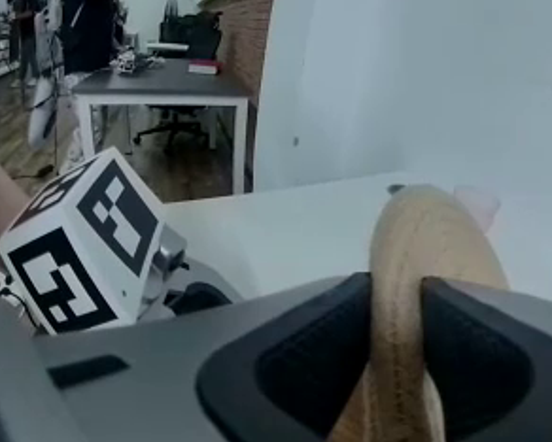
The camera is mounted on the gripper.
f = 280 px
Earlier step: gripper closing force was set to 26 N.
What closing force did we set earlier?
26 N

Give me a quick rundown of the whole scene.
A gripper with dark pads is holding a tan, rounded item over a white surface. A white cube with black square markers sits to the left. Behind it there's a grey-topped desk, an office chair, a brick wall and someone in dark clothing.

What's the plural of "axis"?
Axes

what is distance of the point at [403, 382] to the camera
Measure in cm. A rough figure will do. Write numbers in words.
Ten centimetres.

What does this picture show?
A close-up of a gripper pinching a tan item above a white surface, with an office space in the background.

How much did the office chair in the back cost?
Can't tell the chair's price from a photo.

